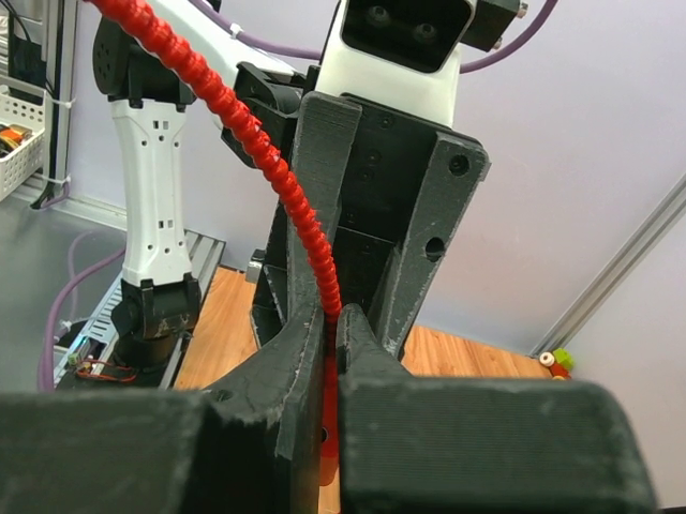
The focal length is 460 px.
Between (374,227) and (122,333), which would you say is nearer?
(374,227)

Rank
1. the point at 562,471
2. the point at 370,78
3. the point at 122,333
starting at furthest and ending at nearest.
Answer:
the point at 122,333, the point at 370,78, the point at 562,471

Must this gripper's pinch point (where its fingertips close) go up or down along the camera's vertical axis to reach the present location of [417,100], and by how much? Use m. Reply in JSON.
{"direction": "up", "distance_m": 0.080}

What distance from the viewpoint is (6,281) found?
622mm

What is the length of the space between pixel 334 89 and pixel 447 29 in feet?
0.157

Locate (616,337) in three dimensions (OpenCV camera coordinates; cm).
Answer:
(51.5, 15.2, 84.8)

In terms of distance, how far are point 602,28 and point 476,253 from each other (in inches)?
16.25

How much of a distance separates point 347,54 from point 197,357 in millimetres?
549

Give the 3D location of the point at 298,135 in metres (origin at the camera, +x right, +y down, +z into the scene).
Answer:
(-0.016, -0.044, 0.167)

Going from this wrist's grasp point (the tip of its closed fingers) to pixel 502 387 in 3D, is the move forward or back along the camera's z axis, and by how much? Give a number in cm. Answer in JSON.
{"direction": "back", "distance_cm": 11.5}

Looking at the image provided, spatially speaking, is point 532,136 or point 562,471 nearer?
point 562,471

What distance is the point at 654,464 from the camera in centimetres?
70.5

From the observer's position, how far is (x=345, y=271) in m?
0.198

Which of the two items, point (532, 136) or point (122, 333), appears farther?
point (532, 136)

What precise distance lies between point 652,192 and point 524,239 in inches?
9.16

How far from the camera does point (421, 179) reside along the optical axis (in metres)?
0.178

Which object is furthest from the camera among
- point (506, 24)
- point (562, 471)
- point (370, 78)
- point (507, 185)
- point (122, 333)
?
point (507, 185)

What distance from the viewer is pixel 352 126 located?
16.6 centimetres

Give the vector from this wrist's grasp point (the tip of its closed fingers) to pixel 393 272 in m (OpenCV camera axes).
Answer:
(0.022, -0.011, 0.022)

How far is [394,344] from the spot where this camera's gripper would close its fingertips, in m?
0.029

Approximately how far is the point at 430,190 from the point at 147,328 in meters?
0.427

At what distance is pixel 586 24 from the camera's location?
0.654 metres

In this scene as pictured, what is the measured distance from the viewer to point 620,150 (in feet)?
2.493

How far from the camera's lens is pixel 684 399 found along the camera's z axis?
691 mm

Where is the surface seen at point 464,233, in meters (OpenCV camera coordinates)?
(0.227, -0.043, 0.850)

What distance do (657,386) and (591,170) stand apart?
37.5 cm

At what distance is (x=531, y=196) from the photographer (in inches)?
31.79
